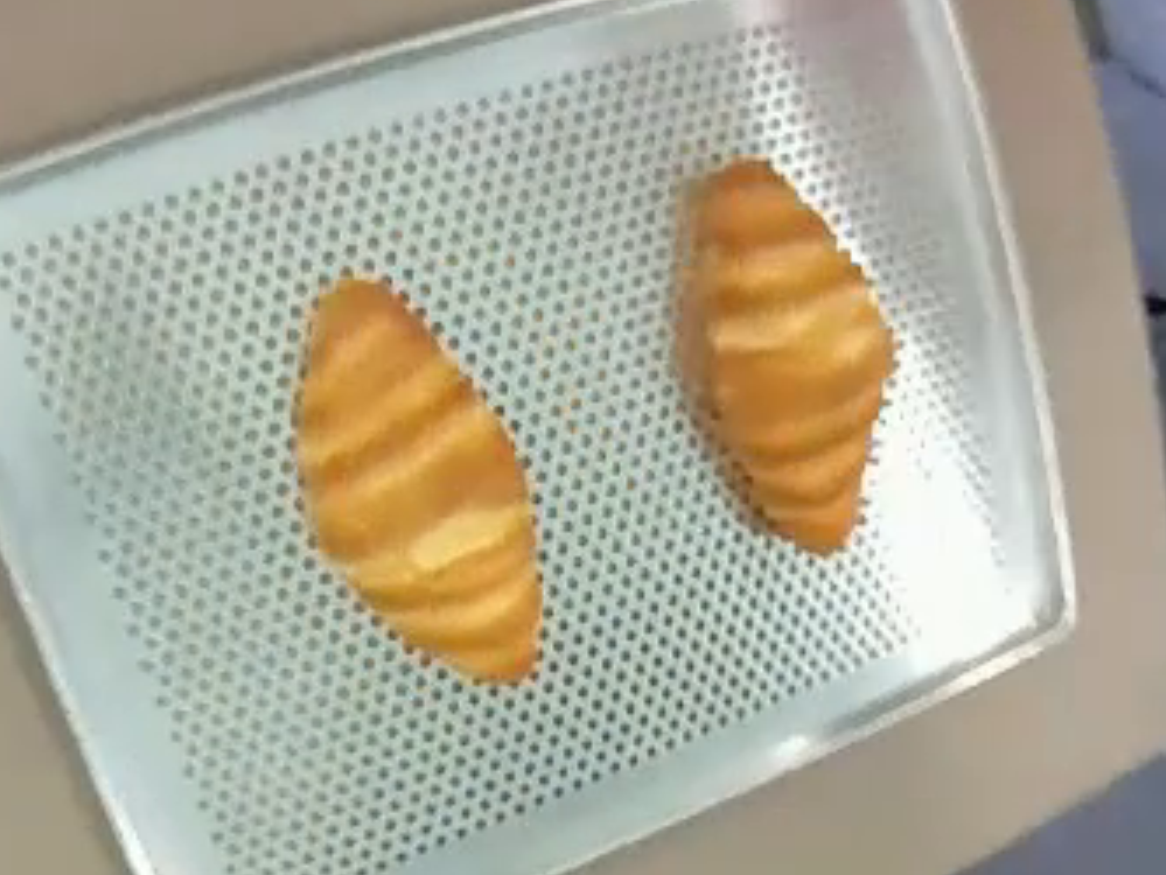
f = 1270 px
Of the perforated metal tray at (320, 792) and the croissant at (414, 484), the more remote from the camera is the perforated metal tray.
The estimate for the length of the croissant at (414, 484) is thirteen centimetres.
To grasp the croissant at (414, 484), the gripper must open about seven centimetres.
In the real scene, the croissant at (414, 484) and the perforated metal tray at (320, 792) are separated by thirteen centimetres, point to point.
